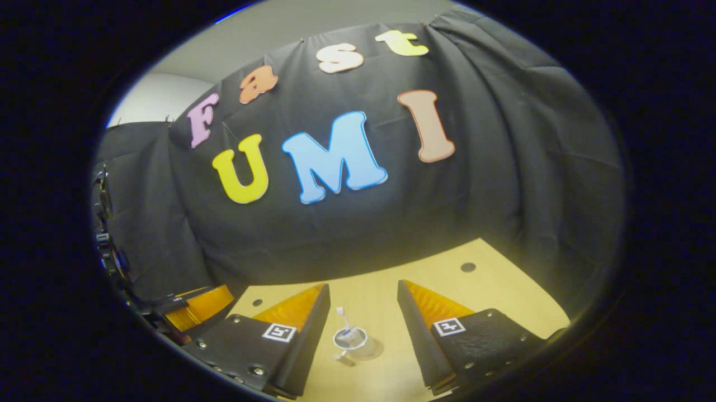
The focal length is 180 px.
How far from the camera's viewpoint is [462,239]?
0.715m

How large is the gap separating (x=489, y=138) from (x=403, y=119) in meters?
0.397

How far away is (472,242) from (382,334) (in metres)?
0.529

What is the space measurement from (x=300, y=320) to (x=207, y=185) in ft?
3.227

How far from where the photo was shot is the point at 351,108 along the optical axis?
617 mm

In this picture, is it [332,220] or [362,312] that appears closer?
[362,312]

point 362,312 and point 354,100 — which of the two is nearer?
point 362,312

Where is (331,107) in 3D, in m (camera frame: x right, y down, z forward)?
(-0.109, -0.448, 0.620)

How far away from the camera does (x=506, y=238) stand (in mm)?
668

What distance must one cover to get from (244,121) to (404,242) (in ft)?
3.213

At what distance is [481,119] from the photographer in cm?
55.7

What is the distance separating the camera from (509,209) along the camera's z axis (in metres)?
0.637

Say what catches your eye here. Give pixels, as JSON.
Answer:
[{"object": "bench", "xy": [503, 290]}]

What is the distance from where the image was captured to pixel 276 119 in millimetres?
641

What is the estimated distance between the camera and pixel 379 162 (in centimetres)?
65.7

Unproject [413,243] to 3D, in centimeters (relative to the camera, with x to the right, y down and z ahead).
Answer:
(23.2, 18.2, 72.6)

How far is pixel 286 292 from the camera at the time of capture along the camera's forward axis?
25.67 inches
